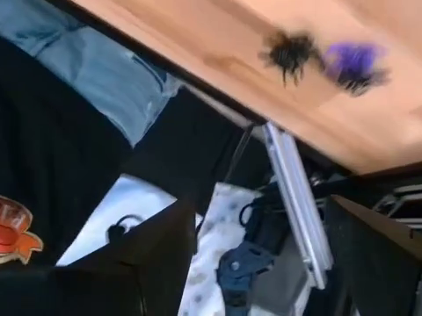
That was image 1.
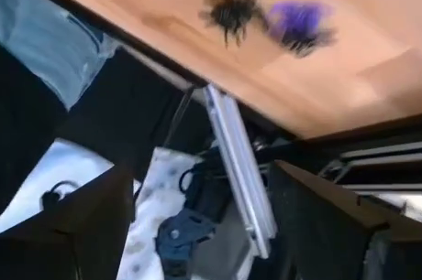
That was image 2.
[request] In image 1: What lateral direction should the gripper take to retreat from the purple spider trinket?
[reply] left
